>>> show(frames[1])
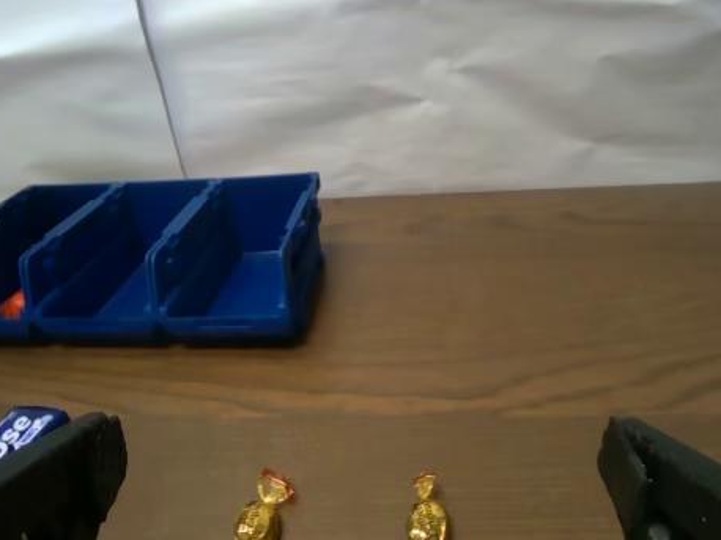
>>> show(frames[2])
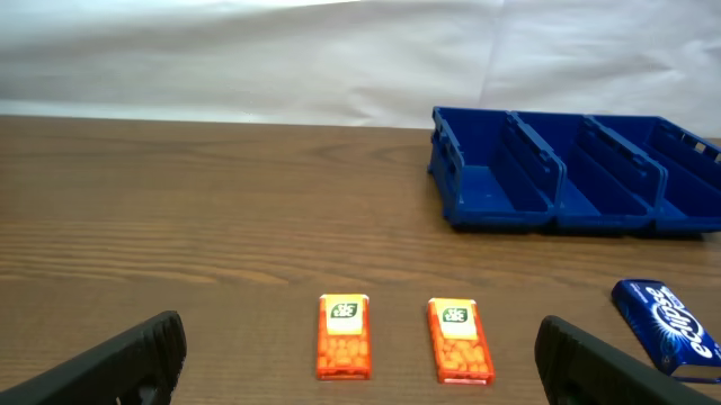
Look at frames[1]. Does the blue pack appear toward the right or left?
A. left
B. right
A.
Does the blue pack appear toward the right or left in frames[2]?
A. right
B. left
A.
